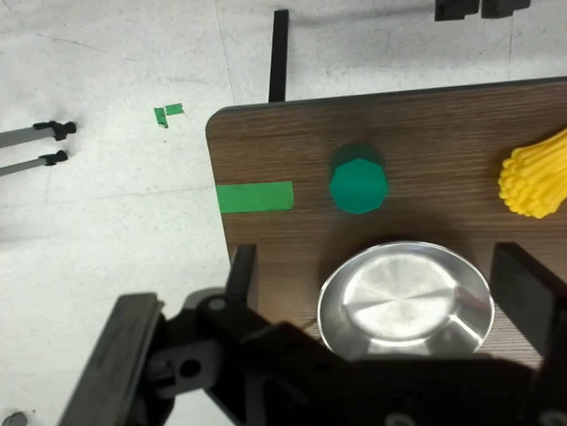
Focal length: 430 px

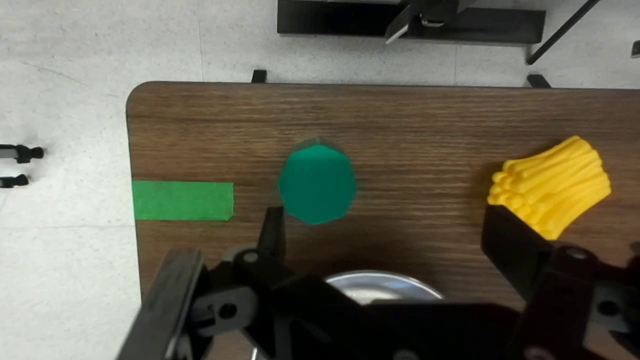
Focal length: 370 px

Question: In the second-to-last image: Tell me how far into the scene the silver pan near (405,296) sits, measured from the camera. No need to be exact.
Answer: 14 inches

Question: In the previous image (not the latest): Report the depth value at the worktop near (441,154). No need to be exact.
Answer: 12 inches

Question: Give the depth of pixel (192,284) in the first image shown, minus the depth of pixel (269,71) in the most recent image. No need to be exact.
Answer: 16 inches

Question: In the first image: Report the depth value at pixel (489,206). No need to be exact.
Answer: 13 inches

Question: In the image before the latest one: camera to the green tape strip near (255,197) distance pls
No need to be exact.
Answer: 14 inches

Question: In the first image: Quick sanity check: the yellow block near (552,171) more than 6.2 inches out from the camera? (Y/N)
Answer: Y

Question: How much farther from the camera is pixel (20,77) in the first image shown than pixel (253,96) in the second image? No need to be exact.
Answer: 34 inches

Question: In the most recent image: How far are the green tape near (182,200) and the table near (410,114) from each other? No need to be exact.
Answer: 6 inches

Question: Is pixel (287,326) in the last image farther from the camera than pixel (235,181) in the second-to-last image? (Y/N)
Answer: N

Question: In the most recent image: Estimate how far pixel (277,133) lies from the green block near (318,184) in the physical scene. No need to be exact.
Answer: 2 inches

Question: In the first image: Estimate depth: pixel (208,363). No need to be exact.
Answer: 5 inches

